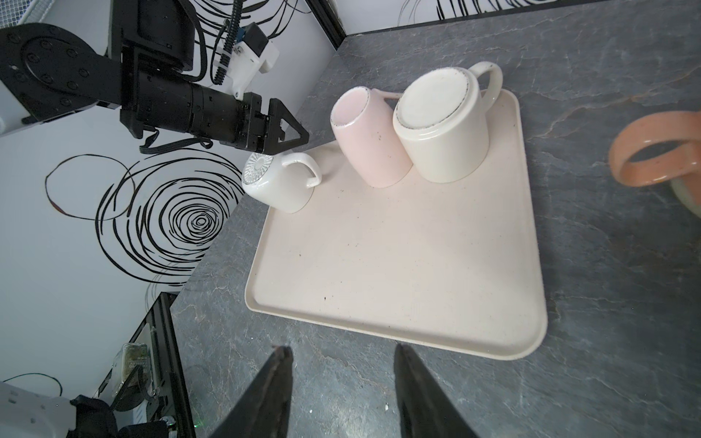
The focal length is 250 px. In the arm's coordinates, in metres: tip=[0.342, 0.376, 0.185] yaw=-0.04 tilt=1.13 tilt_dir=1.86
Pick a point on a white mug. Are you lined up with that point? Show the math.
White mug: at (439, 120)
Where the gripper would land if it went straight down: (448, 370)
Offset right in the picture ≈ 0.054 m (as if seen from straight overhead; perspective puts the point's pixel left of the landing spot)
Offset up in the picture ≈ 0.180 m
Picture right, in the arm's axes = (cos(yaw), sin(yaw)) = (cos(-0.04), sin(-0.04)) = (0.999, -0.040)
Picture up, in the arm's axes = (-sin(yaw), cos(yaw)) = (0.040, 0.999)
Move = offset right × picture right + offset up × picture up = 0.054 × (0.999, -0.040) + 0.180 × (0.040, 0.999) = (0.061, 0.178) m
Target = tip + move = (0.342, 0.376) + (0.061, 0.178) = (0.403, 0.554) m
Distance to move = √(0.061² + 0.178²) = 0.188 m
Lined up (within 0.02 m)? 0.188 ≥ 0.02, so no
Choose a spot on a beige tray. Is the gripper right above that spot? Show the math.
Beige tray: at (412, 262)
Where the gripper would land if it went straight down: (448, 370)
Offset right in the picture ≈ -0.015 m
Offset up in the picture ≈ 0.096 m
Picture right, in the arm's axes = (cos(yaw), sin(yaw)) = (cos(-0.04), sin(-0.04)) = (0.999, -0.040)
Picture up, in the arm's axes = (-sin(yaw), cos(yaw)) = (0.040, 0.999)
Move = offset right × picture right + offset up × picture up = -0.015 × (0.999, -0.040) + 0.096 × (0.040, 0.999) = (-0.011, 0.097) m
Target = tip + move = (0.342, 0.376) + (-0.011, 0.097) = (0.331, 0.473) m
Distance to move = √((-0.011)² + 0.097²) = 0.098 m
Lined up (within 0.02 m)? 0.098 ≥ 0.02, so no
